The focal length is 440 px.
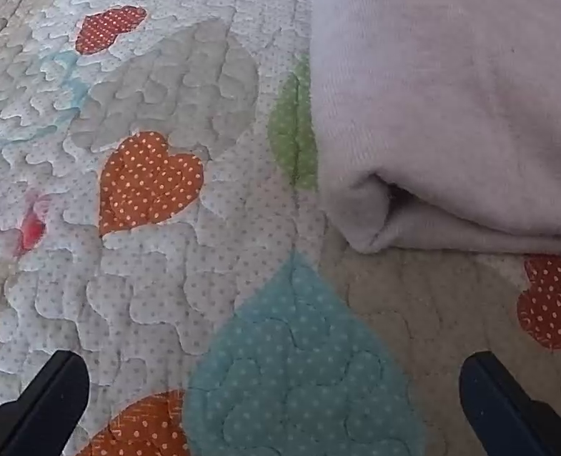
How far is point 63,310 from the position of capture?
164 millimetres

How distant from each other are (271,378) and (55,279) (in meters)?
0.102

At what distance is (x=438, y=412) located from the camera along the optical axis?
5.35 inches

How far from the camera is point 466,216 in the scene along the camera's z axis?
155mm

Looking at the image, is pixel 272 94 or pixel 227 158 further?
pixel 272 94

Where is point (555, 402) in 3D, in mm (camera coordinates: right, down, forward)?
(103, 65, 131)

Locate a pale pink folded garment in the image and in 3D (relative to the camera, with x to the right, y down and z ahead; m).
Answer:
(482,105), at (0.084, -0.051, 0.164)

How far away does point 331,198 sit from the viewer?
0.159m

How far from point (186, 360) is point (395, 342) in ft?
0.250

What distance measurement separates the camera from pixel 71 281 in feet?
0.562

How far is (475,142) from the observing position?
16.0cm

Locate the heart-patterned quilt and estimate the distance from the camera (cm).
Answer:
[67, 148], 22.0 cm

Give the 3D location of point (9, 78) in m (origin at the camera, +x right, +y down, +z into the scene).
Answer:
(-0.200, -0.111, 0.266)

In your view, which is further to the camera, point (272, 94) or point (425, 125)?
point (272, 94)

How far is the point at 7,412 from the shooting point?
7.3cm

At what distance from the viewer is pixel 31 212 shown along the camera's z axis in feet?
0.635

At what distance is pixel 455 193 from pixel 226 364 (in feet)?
0.341

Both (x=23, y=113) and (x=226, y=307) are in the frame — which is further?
(x=23, y=113)

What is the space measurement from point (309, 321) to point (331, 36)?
0.123 m
